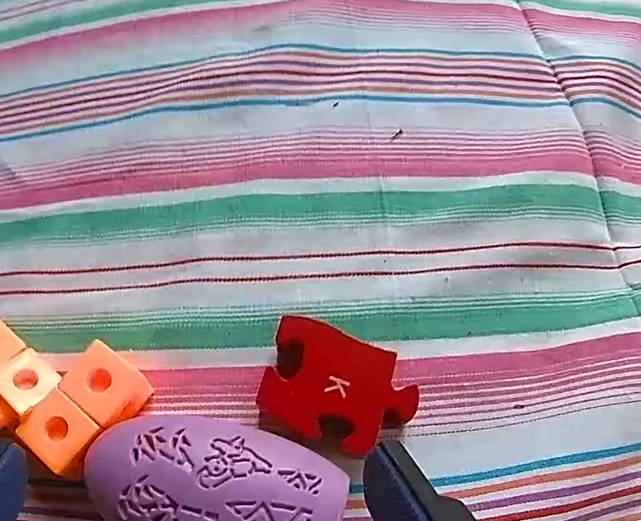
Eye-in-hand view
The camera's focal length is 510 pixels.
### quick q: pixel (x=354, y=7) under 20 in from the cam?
yes

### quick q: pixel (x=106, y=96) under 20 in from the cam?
yes

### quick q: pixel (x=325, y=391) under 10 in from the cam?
yes

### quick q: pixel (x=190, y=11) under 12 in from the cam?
yes

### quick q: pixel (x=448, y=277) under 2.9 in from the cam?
no

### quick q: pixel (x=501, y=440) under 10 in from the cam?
yes

